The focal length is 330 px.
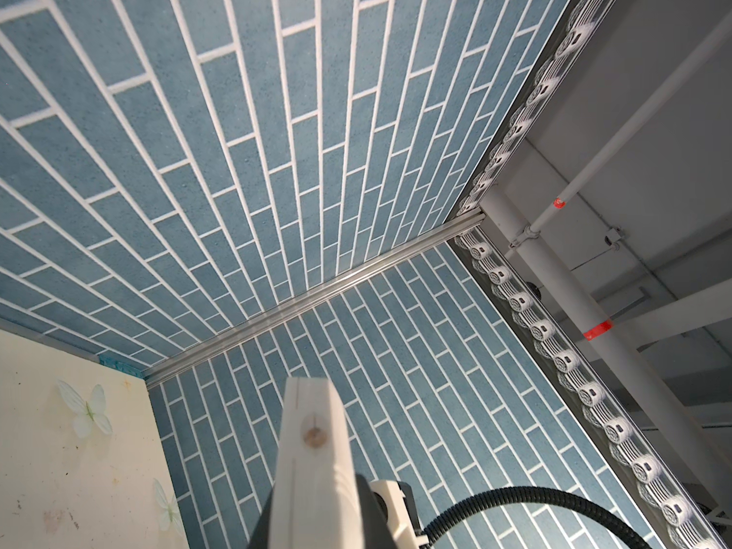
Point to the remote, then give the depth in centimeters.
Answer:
(313, 450), 7.2 centimeters

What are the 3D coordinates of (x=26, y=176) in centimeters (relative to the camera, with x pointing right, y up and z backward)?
(-32.0, 8.8, -27.2)

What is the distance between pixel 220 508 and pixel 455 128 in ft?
2.69

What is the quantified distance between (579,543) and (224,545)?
2.328 feet

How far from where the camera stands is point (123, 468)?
0.45 m

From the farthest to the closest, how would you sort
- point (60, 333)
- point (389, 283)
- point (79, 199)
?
point (389, 283) → point (60, 333) → point (79, 199)

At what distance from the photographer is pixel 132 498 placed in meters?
0.44

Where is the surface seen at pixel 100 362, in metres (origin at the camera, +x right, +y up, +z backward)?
(-0.497, -0.153, -0.538)

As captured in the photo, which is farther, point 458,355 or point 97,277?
point 458,355

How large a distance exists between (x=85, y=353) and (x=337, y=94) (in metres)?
0.57

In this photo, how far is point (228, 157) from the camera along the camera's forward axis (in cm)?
38.6

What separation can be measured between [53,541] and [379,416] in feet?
1.89

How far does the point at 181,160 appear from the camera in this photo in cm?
35.3

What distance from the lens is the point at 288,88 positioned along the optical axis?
0.36 meters

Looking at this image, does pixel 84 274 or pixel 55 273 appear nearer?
pixel 55 273

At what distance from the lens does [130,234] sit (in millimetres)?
386

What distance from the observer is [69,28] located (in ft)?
0.74

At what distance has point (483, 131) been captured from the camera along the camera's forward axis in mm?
658
